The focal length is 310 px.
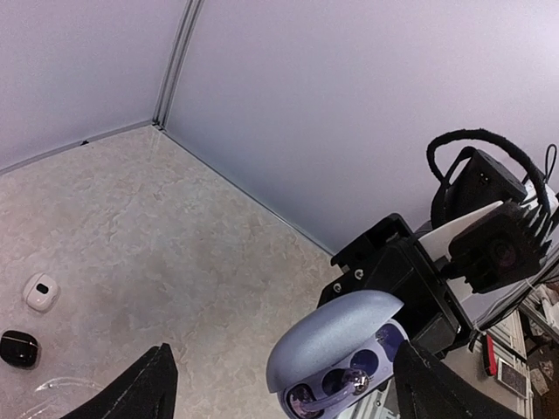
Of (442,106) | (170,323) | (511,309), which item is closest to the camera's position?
(170,323)

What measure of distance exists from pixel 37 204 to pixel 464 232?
23.70 inches

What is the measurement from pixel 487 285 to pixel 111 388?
16.4 cm

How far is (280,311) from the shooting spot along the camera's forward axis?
0.500 m

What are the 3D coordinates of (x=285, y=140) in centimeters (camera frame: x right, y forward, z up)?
(1.1, 69.2, 15.7)

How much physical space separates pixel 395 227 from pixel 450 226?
0.035 m

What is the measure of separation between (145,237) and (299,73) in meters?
0.449

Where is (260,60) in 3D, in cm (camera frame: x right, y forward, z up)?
(-4.4, 63.9, 33.6)

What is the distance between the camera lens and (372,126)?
23.21 inches

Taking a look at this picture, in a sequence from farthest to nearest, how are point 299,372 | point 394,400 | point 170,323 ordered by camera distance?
point 394,400 → point 170,323 → point 299,372

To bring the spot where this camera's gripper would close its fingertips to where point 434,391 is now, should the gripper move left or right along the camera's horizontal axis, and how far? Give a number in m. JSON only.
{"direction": "right", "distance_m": 0.040}

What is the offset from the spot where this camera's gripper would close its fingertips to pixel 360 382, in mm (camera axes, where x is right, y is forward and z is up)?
(31, 14, -19)

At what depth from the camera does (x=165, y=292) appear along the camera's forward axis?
43.6cm

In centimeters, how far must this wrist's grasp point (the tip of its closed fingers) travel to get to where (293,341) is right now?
0.9

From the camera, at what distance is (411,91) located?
0.526 m

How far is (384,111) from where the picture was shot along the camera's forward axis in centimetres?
56.6

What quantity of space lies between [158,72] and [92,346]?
2.203ft

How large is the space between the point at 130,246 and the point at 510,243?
502mm

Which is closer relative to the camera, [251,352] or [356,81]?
[251,352]

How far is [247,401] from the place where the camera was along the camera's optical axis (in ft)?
1.176

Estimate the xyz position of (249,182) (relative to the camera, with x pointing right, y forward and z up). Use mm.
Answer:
(-79, 782, 71)

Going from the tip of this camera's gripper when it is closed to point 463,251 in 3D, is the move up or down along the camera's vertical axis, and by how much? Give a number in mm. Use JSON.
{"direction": "up", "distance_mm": 30}

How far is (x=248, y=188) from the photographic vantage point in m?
0.791

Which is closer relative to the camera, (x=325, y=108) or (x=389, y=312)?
(x=389, y=312)

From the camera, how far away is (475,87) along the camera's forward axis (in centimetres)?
46.4

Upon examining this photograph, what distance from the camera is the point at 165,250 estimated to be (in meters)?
0.494

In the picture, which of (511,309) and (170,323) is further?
(511,309)
